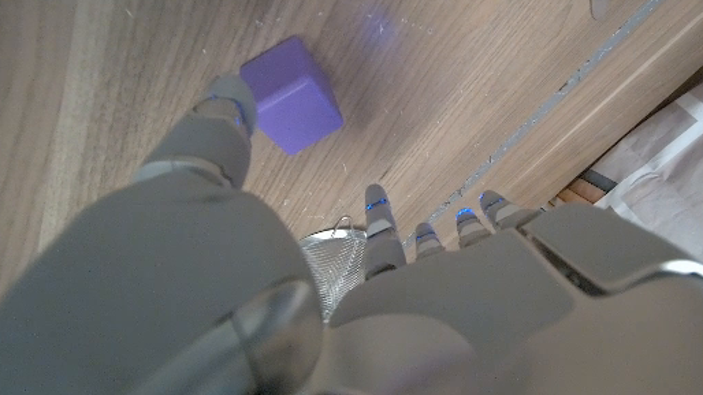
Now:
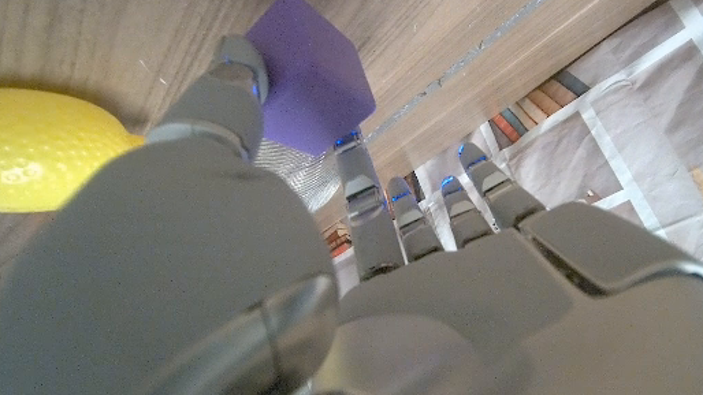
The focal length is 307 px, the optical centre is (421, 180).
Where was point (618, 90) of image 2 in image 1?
[647, 183]
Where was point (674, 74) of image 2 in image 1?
[702, 163]
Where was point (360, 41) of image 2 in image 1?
[383, 171]
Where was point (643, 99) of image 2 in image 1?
[675, 189]
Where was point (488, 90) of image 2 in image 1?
[513, 194]
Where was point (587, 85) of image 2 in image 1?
[614, 181]
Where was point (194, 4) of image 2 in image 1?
[267, 161]
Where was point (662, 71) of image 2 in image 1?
[688, 162]
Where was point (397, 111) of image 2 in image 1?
[426, 220]
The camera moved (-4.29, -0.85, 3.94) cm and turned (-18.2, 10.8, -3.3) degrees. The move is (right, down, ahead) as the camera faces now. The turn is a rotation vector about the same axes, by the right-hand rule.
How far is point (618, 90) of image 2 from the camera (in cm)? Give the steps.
In image 1: (647, 183)
Lens distortion: small, but non-square pixels can throw off triangulation
Estimated depth ≈ 46.5 cm
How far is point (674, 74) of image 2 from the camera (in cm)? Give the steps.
In image 1: (702, 163)
Lens distortion: small, but non-square pixels can throw off triangulation
Estimated depth ≈ 42.8 cm
